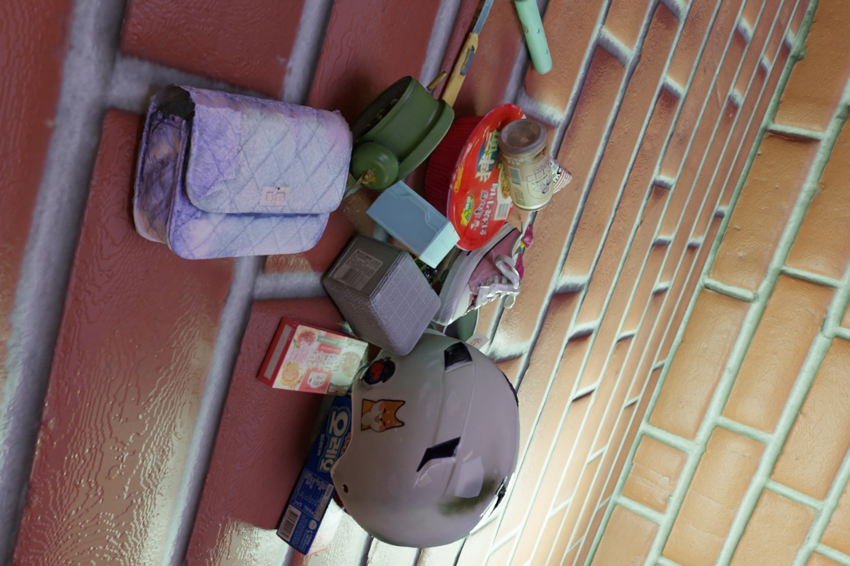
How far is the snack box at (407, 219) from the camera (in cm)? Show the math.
Endpoints: (379, 194), (448, 252)
Actual size ≈ 10.0 cm
Size in the image = √((448 − 379)² + (252 − 194)²) = 90 px
Focal length ≈ 730 px
Distance = focal length × actual size ÷ size in the image = 730 × 10.0 ÷ 90 = 81.1 cm
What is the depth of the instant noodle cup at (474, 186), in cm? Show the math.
Endpoints: (493, 108), (474, 250)
Actual size ≈ 18.6 cm
Size in the image = √((493 − 474)² + (250 − 108)²) = 143 px
Distance = focal length × actual size ÷ size in the image = 730 × 18.6 ÷ 143 = 95.0 cm
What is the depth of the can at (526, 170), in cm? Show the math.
Endpoints: (518, 119), (535, 210)
Actual size ≈ 11.6 cm
Size in the image = √((535 − 518)² + (210 − 119)²) = 93 px
Distance = focal length × actual size ÷ size in the image = 730 × 11.6 ÷ 93 = 91.1 cm
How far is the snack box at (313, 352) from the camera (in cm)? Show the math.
Endpoints: (274, 336), (367, 362)
Actual size ≈ 11.2 cm
Size in the image = √((367 − 274)² + (362 − 336)²) = 97 px
Distance = focal length × actual size ÷ size in the image = 730 × 11.2 ÷ 97 = 84.3 cm
